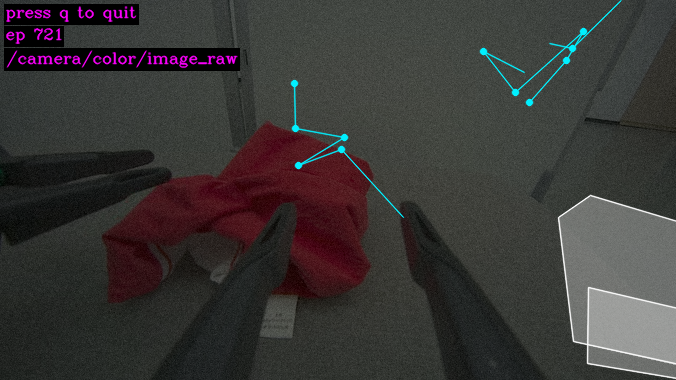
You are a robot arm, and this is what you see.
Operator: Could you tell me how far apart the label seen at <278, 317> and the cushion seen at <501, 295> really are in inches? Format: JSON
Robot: {"value_in": 8.0}
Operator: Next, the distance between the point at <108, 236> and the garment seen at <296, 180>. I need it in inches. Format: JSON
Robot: {"value_in": 5.3}
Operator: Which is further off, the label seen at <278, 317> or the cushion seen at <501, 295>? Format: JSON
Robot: {"value": "cushion"}
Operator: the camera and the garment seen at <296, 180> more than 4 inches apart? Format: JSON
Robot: {"value": true}
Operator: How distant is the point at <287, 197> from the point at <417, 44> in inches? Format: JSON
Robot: {"value_in": 24.9}
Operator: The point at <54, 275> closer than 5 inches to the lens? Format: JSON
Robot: {"value": false}
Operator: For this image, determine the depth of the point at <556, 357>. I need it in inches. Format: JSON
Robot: {"value_in": 7.7}
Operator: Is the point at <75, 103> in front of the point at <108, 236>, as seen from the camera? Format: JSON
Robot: {"value": false}
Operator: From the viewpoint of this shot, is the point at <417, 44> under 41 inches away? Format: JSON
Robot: {"value": true}
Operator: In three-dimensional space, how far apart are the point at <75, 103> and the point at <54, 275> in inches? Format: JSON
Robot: {"value_in": 30.2}
